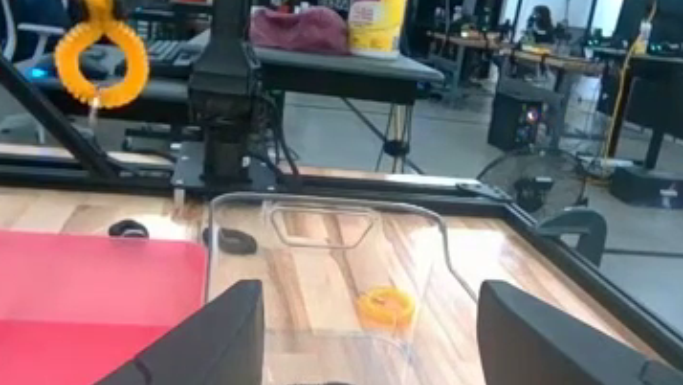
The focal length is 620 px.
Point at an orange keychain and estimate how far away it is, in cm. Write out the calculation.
Pixel: (100, 98)
Edge pixels: (58, 73), (129, 28)
Size in the image = √((129 - 58)² + (73 - 28)²) = 84 px
Physical size ≈ 4.0 cm
Distance = focal length · physical size / size in the image = 620 · 4.0 / 84 = 29.5 cm
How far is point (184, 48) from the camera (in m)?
1.365
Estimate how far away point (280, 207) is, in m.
0.748
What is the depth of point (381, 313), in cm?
52.7
